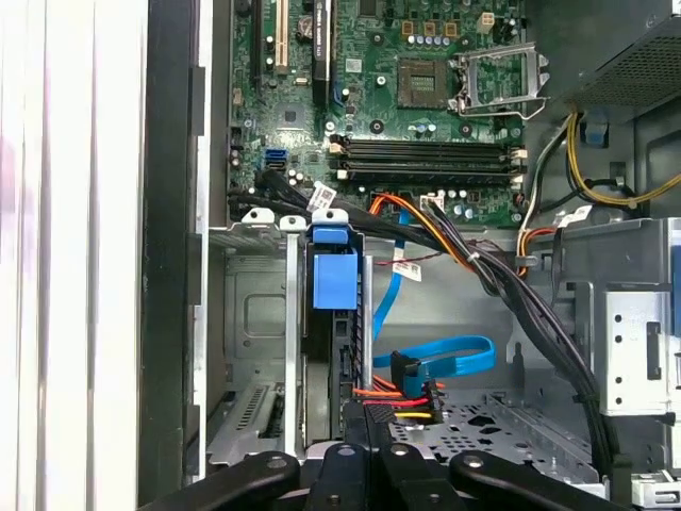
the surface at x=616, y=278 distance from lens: 24.5 centimetres.
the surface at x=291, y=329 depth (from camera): 20.4 centimetres.
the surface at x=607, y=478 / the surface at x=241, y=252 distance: 28.2 centimetres.
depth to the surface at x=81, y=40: 35.5 centimetres.
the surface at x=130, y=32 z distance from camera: 35.7 centimetres.
